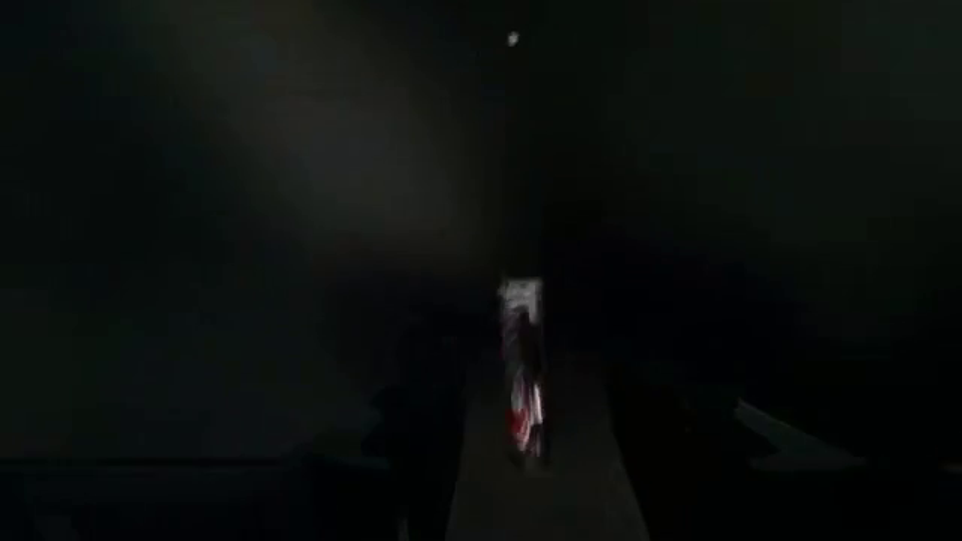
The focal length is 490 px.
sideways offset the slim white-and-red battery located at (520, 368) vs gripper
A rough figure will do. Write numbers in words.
left by two millimetres
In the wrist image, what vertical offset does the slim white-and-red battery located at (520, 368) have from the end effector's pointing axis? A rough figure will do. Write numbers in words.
down by six millimetres
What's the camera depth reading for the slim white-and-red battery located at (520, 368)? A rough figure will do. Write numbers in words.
one hundred fifteen millimetres
